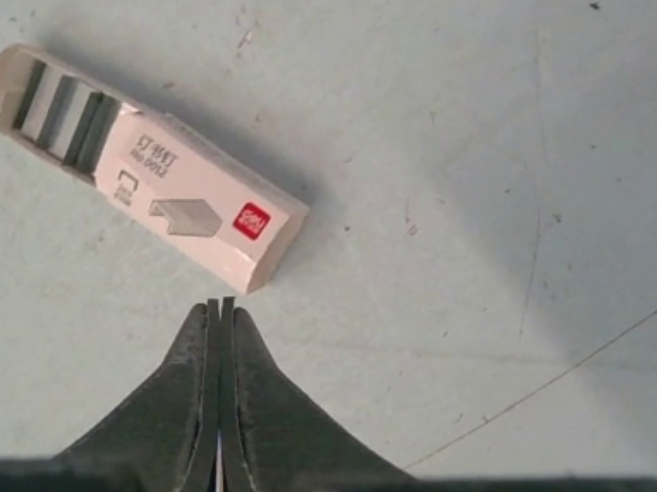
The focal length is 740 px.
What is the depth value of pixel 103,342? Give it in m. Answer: The camera is 0.245 m from pixel 103,342.
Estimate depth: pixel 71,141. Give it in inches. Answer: 8.9 in from the camera.
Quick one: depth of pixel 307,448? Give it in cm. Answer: Pixel 307,448 sits about 7.9 cm away.
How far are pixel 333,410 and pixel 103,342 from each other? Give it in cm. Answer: Straight line: 8.2 cm.
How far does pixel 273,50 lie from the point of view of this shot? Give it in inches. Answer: I'd say 8.5 in.
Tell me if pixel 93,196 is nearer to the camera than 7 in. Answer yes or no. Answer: No.
